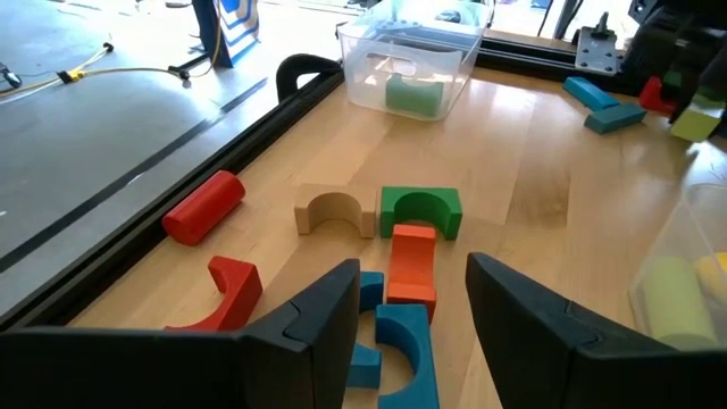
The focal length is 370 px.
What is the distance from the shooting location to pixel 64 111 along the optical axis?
2117 millimetres

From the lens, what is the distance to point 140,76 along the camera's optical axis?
2.459 metres

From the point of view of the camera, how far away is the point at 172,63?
2.595 metres

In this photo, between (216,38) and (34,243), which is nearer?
(34,243)

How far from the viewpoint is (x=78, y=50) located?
106.73 inches

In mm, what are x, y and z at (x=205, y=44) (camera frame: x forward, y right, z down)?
(2549, -1131, -1139)

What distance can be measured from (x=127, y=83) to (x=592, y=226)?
2850mm

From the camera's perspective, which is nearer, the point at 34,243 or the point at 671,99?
the point at 671,99

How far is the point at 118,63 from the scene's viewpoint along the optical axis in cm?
259.1

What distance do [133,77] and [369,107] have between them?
2657 millimetres

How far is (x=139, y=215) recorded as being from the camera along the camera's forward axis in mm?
278

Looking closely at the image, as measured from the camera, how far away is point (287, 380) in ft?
0.152

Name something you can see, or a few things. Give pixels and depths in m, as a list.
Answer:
- green arch (420, 210): 0.296 m
- plain wood arch (335, 213): 0.301 m
- orange block (411, 261): 0.255 m
- red cylinder (205, 207): 0.282 m
- red arch (237, 283): 0.225 m

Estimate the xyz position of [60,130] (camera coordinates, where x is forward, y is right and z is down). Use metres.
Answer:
(1.982, -1.669, -0.425)

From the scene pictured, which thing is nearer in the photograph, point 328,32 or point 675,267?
point 675,267

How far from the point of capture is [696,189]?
218 millimetres

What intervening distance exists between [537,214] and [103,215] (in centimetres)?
174.5

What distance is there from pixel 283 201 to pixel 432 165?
0.148 m
